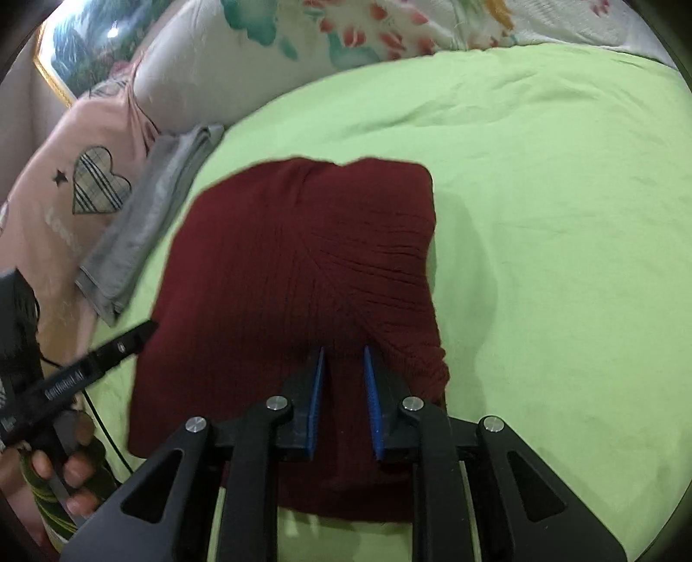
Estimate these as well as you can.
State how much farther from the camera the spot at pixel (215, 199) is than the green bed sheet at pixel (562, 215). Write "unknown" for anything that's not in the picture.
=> 90 mm
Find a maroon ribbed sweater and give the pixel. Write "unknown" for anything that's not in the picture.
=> (302, 268)
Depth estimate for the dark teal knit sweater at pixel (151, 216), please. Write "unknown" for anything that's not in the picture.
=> unknown
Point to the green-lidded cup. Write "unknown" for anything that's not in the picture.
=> unknown
